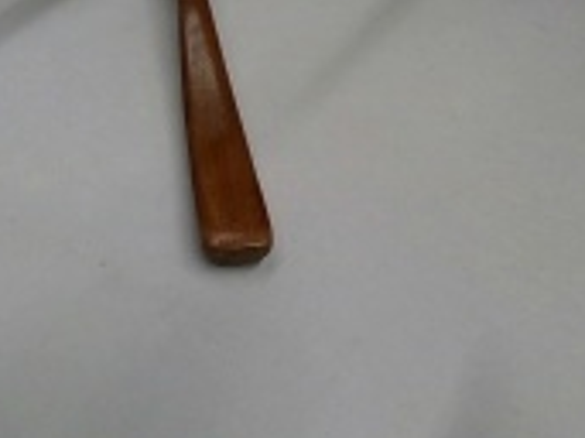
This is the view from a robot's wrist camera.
Prompt: Estimate how far from the lens pixel (466,172) is.
Response: Approx. 194 millimeters

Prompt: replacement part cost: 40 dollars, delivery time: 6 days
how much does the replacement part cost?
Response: 40 dollars

Prompt: What depth would a depth sensor at the camera report for pixel (49,22)?
Response: Approx. 212 millimeters

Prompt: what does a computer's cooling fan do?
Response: it moves air over the hot parts so they don't overheat.

Prompt: What is the true 3D distance from pixel (436,118) to the brown wooden spoon seen at (210,97)?
Response: Approx. 63 millimeters

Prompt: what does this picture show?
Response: the end of a brown, wooden-looking handle resting on a plain pale grey surface.

Prompt: distance from camera to the brown wooden spoon seen at (210,97)?
Response: Approx. 187 millimeters

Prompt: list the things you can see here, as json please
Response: ["brown wooden-looking handle", "pale grey surface"]

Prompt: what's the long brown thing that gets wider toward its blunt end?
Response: a wooden-looking handle

